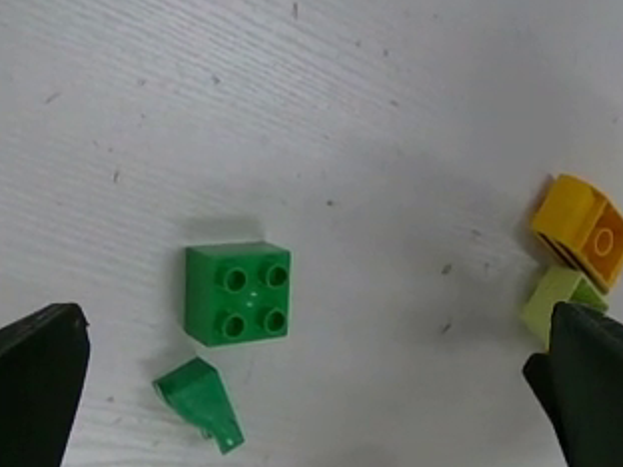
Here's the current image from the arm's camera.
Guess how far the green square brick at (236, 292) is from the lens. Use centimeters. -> Around 26.1 cm.
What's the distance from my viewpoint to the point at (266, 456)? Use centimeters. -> Around 30.7 cm.
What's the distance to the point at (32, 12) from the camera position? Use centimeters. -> Around 23.5 cm.
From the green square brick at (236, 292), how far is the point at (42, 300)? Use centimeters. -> Around 6.1 cm.
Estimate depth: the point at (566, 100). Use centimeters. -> Around 36.7 cm.
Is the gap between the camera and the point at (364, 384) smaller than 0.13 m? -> No.
